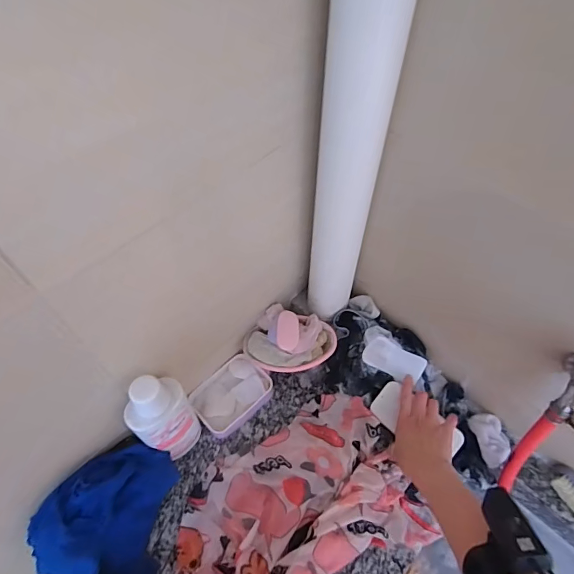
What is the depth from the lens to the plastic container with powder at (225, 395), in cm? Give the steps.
Edge pixels: (201, 422), (262, 369)
Real size parallel to the image plane ≈ 13.6 cm
Apparent size = √((262 - 201)² + (422 - 369)²) = 81 px
Focal length ≈ 400 px
Distance from the camera = focal length × real size / apparent size = 400 × 13.6 / 81 = 67.2 cm
